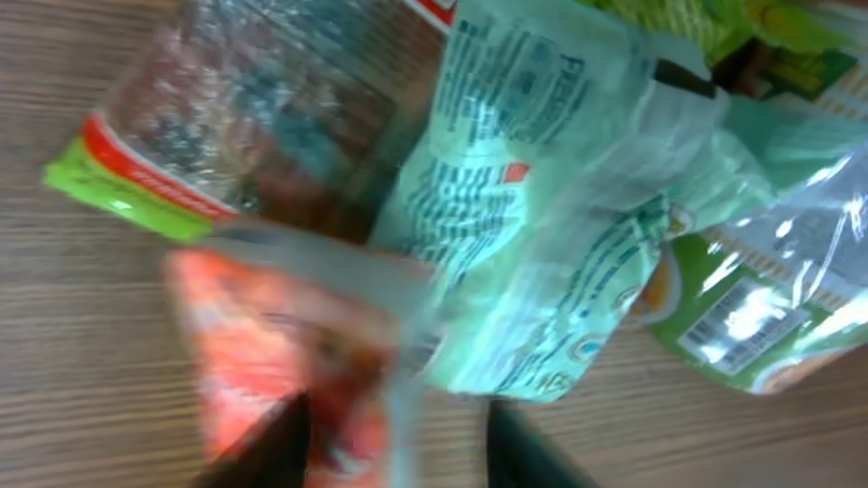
Operator: What's the offset between my fingertips and the pale green packet at (x=565, y=220), per axis of my own frame in centimeters?
Robot: 3.7 cm right, 3.2 cm up, 2.5 cm forward
Operator: is the barcode label at (x=754, y=317) left of the jaws
(yes/no)
Robot: no
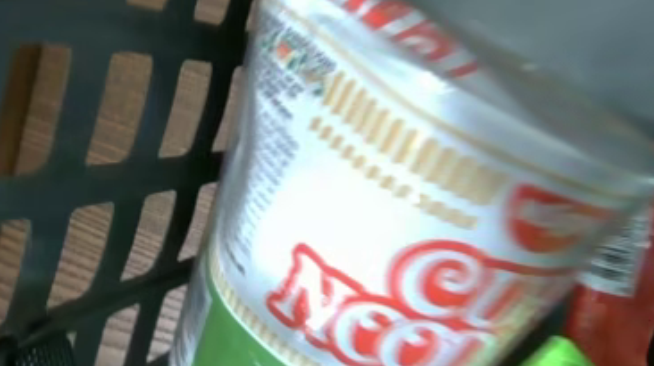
Operator: is the red packet left of the jaws
(yes/no)
Robot: no
